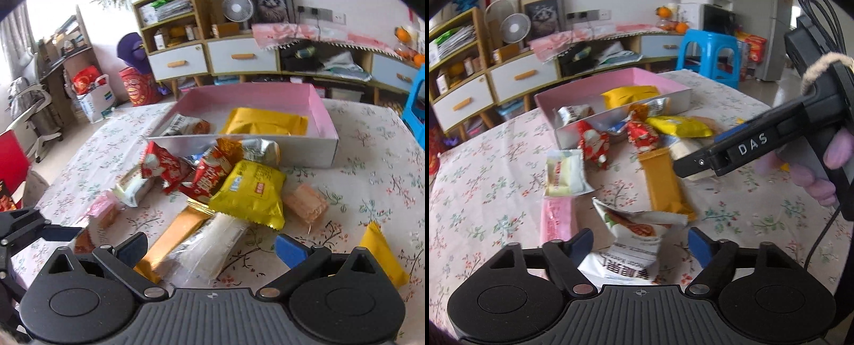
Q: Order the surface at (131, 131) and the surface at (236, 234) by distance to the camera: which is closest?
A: the surface at (236, 234)
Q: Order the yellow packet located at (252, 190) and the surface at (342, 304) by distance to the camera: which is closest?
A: the surface at (342, 304)
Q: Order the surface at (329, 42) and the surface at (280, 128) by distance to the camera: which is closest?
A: the surface at (280, 128)
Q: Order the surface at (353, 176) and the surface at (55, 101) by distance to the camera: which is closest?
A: the surface at (353, 176)
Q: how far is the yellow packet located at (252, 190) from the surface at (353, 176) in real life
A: 15.0 centimeters
